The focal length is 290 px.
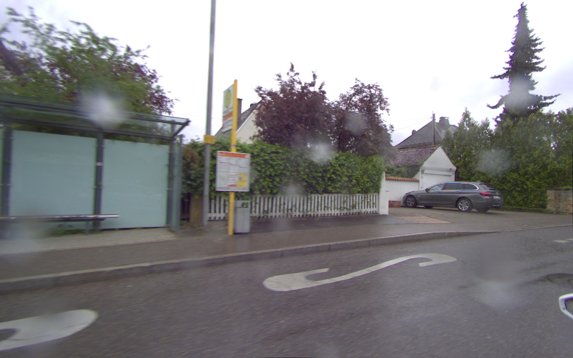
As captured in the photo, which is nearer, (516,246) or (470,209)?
(516,246)

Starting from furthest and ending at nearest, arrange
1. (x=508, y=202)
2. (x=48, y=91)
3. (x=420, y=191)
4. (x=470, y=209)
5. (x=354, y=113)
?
(x=508, y=202) → (x=420, y=191) → (x=470, y=209) → (x=354, y=113) → (x=48, y=91)

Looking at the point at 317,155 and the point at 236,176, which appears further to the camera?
the point at 317,155

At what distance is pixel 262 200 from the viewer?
29.2 ft

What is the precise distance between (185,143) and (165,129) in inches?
25.2

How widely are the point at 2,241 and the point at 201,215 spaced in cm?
371

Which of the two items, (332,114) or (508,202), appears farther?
(508,202)

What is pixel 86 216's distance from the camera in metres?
6.33

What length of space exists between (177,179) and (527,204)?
19.1 m

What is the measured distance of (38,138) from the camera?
5.99 metres

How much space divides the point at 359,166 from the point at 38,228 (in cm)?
875

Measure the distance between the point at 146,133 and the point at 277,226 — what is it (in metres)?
4.37

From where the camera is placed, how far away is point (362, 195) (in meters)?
10.5

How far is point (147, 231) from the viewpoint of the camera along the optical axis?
693cm

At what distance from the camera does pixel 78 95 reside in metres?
7.83

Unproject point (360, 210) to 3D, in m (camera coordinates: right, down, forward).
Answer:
(2.53, 1.01, 10.43)

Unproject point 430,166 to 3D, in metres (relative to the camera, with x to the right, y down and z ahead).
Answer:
(9.27, -0.93, 19.23)

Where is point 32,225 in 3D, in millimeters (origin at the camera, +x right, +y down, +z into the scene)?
(-5166, 860, 5932)

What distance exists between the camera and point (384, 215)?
10561mm

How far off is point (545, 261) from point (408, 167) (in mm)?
13995

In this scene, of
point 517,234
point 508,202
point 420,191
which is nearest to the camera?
point 517,234

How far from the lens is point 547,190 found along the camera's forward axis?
1599 centimetres

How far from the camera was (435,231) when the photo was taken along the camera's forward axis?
7.75m
